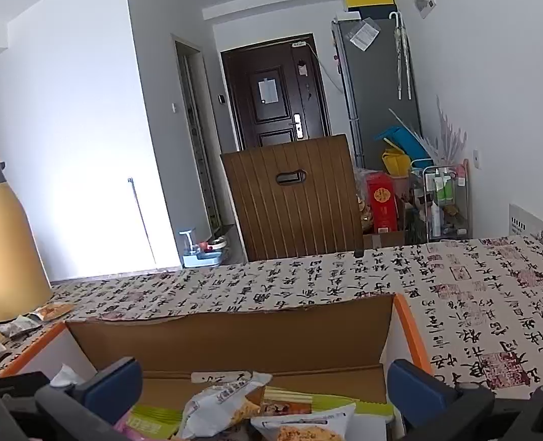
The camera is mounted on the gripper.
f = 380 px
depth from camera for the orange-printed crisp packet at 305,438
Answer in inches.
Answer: 6.6
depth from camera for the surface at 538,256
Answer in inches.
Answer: 17.3
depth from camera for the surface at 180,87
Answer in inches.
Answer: 130.1
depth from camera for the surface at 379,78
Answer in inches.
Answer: 106.5
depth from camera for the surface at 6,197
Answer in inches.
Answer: 22.2
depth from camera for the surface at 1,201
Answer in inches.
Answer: 21.7
